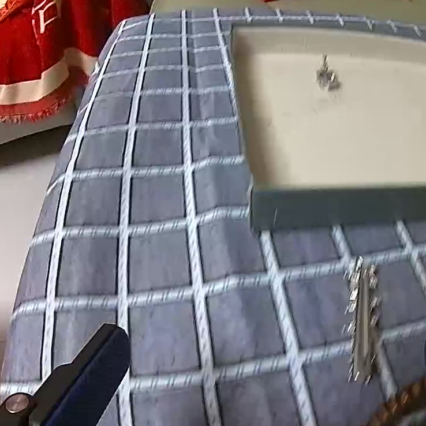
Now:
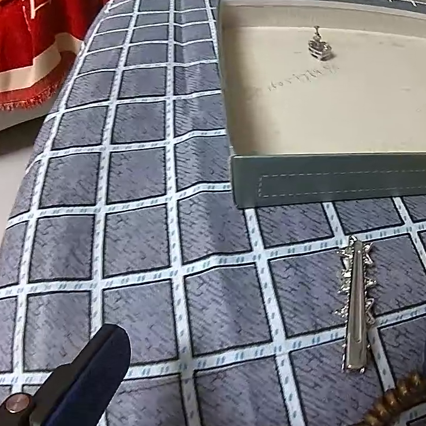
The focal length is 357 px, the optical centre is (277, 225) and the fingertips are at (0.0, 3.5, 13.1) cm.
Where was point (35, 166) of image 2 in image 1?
[58, 186]
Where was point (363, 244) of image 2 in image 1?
[368, 265]
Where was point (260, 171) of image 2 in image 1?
[276, 200]
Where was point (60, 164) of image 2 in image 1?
[83, 185]
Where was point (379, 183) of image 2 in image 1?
[383, 210]
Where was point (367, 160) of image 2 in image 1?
[372, 189]
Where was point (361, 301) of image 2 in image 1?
[367, 317]
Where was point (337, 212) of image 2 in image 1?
[345, 235]
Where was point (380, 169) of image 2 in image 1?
[384, 197]
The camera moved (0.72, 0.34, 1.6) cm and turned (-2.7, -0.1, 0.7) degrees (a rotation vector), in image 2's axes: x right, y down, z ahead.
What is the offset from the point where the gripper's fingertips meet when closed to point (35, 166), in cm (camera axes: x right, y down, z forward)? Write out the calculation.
Same point in image 1: (58, 186)
Lens distortion: too large to triangulate
Depth: about 17.5 cm
Right of the camera: about -14.4 cm
Down from the camera: about -3.5 cm
From the fingertips = (right, down, depth) - fingertips = (-14.4, -3.5, 17.5) - (0.0, 3.5, 13.1) = (-14.4, -7.0, 4.4) cm
Between the fingers? no
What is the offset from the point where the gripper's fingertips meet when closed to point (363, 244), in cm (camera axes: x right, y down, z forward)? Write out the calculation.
Same point in image 1: (368, 265)
Lens distortion: small
Corrected for the turn = (368, 265) rotated by (2.7, 0.1, -0.7) degrees = (369, 247)
Shift in x = 369 - 363 = 6 px, too small to triangulate
Depth: about 16.3 cm
Right of the camera = (x - centre x) * depth / focal length = (363 - 277) * 16.3 / 357 = 3.9 cm
Down from the camera = (y - centre y) * depth / focal length = (244 - 225) * 16.3 / 357 = 0.9 cm
From the fingertips = (right, down, depth) - fingertips = (3.9, 0.9, 16.3) - (0.0, 3.5, 13.1) = (3.9, -2.6, 3.2) cm
Between the fingers? no
